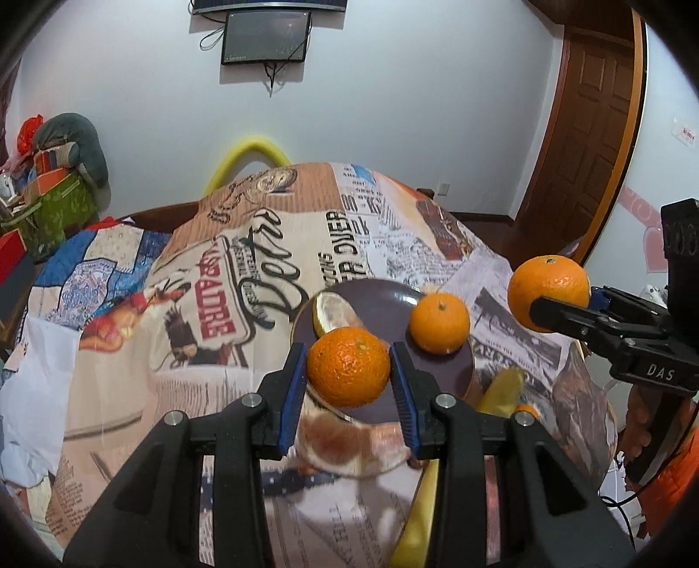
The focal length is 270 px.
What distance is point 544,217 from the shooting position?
1.721 m

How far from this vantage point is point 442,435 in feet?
0.216

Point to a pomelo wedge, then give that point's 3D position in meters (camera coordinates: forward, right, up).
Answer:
(330, 313), at (0.277, -0.021, -0.032)

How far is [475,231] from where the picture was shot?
1890mm

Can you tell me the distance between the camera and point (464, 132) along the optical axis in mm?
1482

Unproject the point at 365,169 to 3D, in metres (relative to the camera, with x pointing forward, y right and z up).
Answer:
(0.687, 0.041, 0.305)

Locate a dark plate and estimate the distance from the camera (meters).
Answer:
(380,301), 0.326 meters

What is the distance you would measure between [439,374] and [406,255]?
0.233m

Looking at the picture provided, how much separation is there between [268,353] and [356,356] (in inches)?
6.83

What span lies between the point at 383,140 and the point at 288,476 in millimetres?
1590

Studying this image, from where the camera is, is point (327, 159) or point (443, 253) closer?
point (443, 253)

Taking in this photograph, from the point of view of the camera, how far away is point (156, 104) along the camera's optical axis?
0.841 meters

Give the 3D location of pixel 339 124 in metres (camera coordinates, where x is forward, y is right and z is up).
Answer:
(1.269, -0.060, 0.847)

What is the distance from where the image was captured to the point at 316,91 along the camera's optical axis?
110.9 centimetres

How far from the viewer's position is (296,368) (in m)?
0.099

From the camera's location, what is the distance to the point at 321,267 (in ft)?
1.283

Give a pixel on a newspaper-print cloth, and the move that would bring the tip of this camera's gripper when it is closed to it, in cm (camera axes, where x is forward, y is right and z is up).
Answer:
(271, 279), offset (22.6, -10.8, 3.8)

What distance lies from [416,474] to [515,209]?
247.4 cm

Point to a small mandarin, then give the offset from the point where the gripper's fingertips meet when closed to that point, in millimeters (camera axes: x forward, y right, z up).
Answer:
(348, 367), offset (-29, -1, 1)

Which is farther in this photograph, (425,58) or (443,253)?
(425,58)

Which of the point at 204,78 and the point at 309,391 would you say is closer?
the point at 309,391
